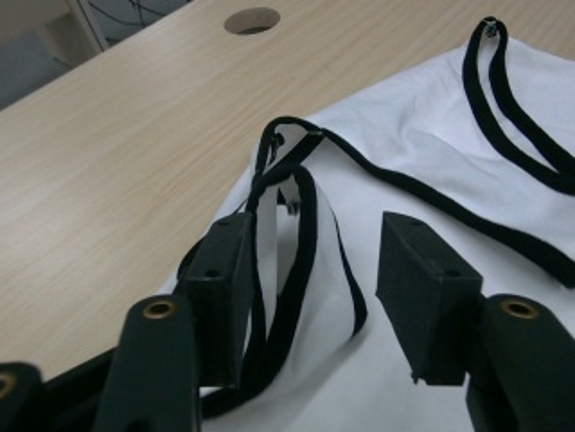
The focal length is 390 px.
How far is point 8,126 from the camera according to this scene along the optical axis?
0.280 meters

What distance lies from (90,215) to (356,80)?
188mm

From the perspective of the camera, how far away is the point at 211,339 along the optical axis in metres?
0.075

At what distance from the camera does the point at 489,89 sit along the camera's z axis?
0.768ft

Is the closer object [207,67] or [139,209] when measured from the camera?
[139,209]

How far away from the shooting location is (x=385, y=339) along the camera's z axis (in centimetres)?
15.3

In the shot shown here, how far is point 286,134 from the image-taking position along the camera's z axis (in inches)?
8.82

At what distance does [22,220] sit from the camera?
0.219 meters

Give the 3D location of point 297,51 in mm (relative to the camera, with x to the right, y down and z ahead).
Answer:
(8, -126, 298)

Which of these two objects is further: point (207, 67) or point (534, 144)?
point (207, 67)

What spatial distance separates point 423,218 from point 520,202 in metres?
0.047

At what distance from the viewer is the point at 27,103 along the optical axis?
0.973 ft

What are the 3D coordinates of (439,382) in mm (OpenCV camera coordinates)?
(31, 34, 78)

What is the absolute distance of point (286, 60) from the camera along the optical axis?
0.958 feet

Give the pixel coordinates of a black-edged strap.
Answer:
(300, 224)

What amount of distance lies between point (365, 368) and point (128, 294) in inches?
4.36

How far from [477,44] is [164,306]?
25.9cm

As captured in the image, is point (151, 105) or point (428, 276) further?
point (151, 105)
